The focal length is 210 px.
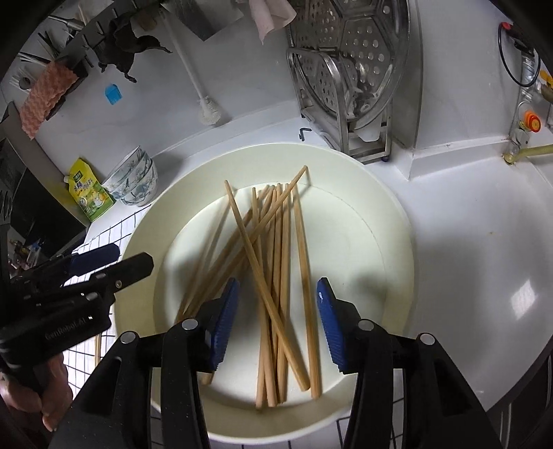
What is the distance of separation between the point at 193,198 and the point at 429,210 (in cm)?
31.3

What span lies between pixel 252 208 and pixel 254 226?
3.2 cm

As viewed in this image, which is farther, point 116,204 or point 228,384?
point 116,204

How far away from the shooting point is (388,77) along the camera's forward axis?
0.413ft

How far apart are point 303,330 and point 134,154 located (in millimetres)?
408

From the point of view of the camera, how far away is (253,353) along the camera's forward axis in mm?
168

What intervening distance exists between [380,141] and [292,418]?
13.37 inches

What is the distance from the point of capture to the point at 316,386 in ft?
0.443

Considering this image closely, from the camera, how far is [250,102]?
1.274ft

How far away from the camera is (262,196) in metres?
0.266

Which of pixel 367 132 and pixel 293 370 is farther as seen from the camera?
pixel 367 132

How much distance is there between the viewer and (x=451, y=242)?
0.189 meters

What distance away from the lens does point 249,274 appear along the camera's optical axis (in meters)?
0.213

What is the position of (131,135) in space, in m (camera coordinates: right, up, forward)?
(-0.343, 0.234, 0.372)

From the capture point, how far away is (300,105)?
0.398m

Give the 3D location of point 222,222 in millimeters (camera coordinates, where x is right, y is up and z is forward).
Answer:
(-70, 17, 263)

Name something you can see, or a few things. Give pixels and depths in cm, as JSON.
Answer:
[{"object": "basin", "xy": [373, 214], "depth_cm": 19.0}, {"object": "chopsticks", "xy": [276, 262], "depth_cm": 20.8}]

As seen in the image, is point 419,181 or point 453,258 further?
point 419,181
